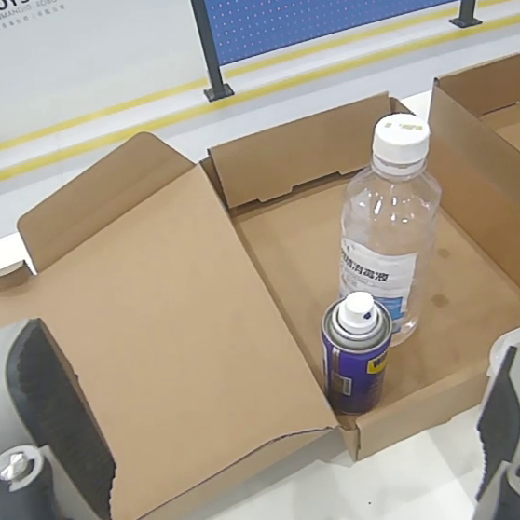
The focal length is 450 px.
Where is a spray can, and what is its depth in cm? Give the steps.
Location: (356, 328)
Edge pixels: (323, 353), (386, 353)
Size in pixels = 386 - 323 = 63 px
Real size: about 3.9 cm
Depth = focal length * real size / size in pixels = 450 * 3.9 / 63 = 27.9 cm
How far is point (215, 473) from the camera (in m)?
0.236
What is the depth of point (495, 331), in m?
0.370
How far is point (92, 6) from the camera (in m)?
1.840
